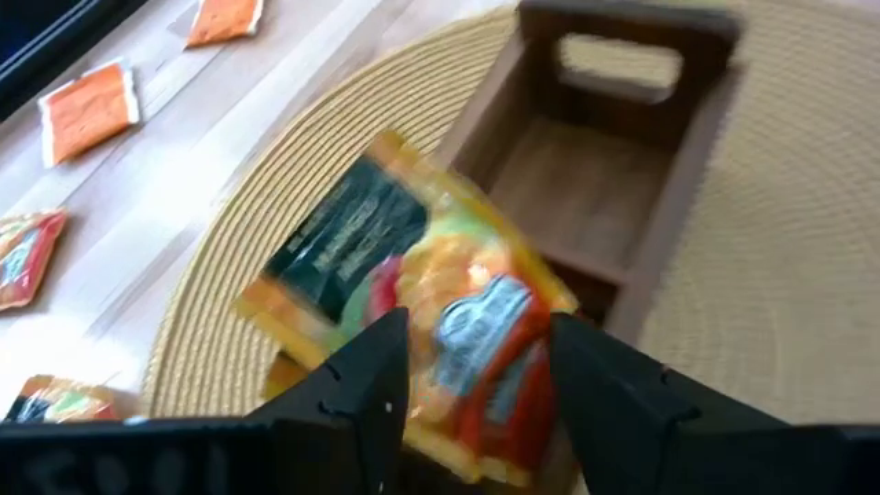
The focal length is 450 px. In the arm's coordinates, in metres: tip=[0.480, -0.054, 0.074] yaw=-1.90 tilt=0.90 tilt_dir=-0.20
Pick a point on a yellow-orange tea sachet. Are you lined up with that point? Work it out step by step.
Yellow-orange tea sachet: pixel (414, 294)
Spot straight below the gripper: (485, 331)
Error right in the picture ≈ -0.018 m
Error up in the picture ≈ 0.011 m
Picture right, in the arm's axes = (cos(yaw), sin(yaw)) = (cos(-1.90), sin(-1.90)) = (-0.323, -0.946)
Picture up, in the arm's axes = (-sin(yaw), cos(yaw)) = (0.946, -0.323)
Move = error right · picture right + error up · picture up = -0.018 · (-0.323, -0.946) + 0.011 · (0.946, -0.323) = (0.016, 0.013) m
Target = tip + move = (0.480, -0.054) + (0.016, 0.013) = (0.496, -0.041) m
Length of the move = √(0.016² + 0.013²) = 0.021 m
Lined up (within 0.02 m)? 0.021 ≥ 0.02, so no
